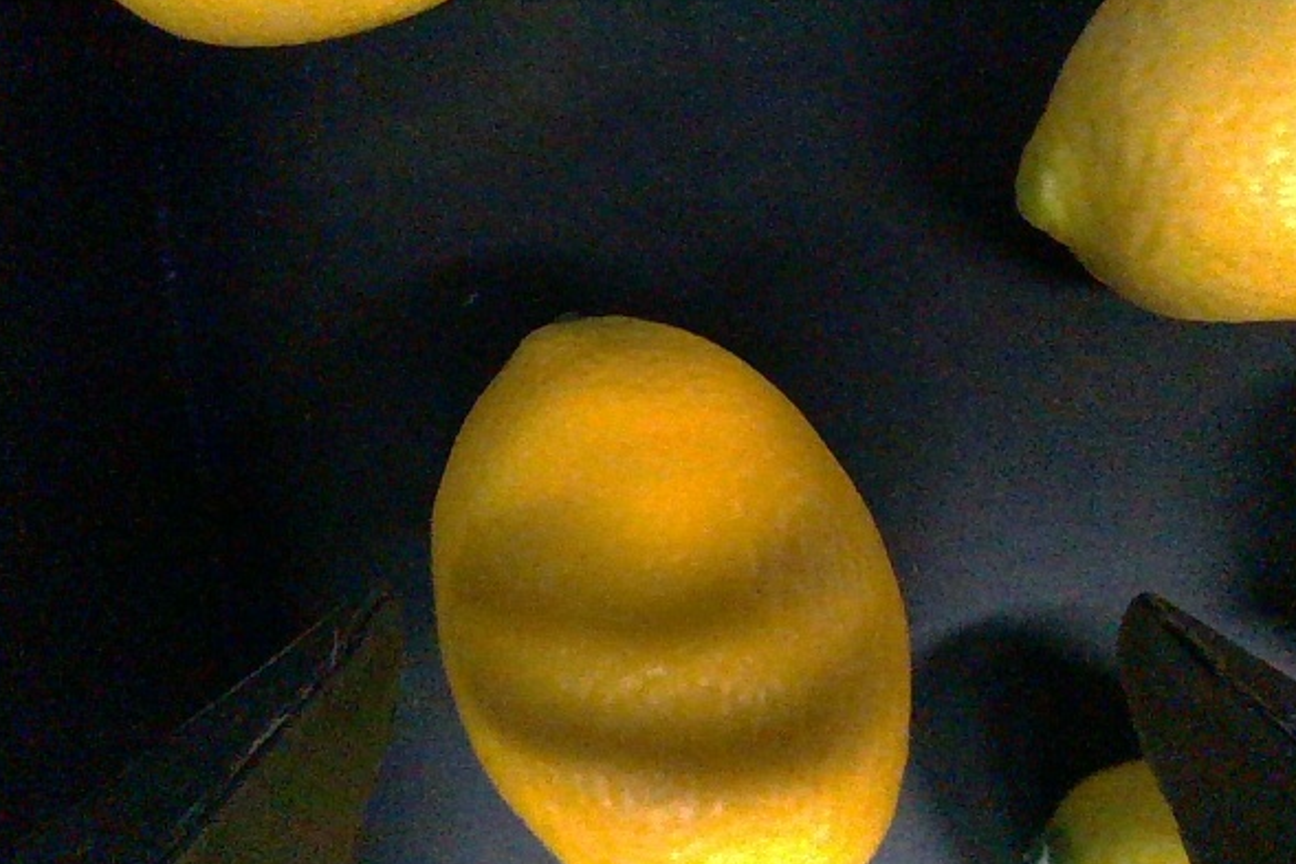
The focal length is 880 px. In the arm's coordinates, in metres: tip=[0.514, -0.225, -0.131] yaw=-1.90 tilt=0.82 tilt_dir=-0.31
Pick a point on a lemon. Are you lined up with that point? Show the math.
Lemon: at (667, 614)
Going straight down, the gripper lands at: (755, 620)
Gap right in the picture ≈ -0.011 m
Gap up in the picture ≈ 0.001 m
Picture right, in the arm's axes = (cos(yaw), sin(yaw)) = (cos(-1.90), sin(-1.90)) = (-0.323, -0.946)
Picture up, in the arm's axes = (-sin(yaw), cos(yaw)) = (0.946, -0.323)
Move = gap right × picture right + gap up × picture up = -0.011 × (-0.323, -0.946) + 0.001 × (0.946, -0.323) = (0.004, 0.010) m
Goal = tip + move = (0.514, -0.225) + (0.004, 0.010) = (0.518, -0.215) m
Length of the move = √(0.004² + 0.010²) = 0.011 m
Lined up (within 0.02 m)? 0.011 < 0.02, so yes
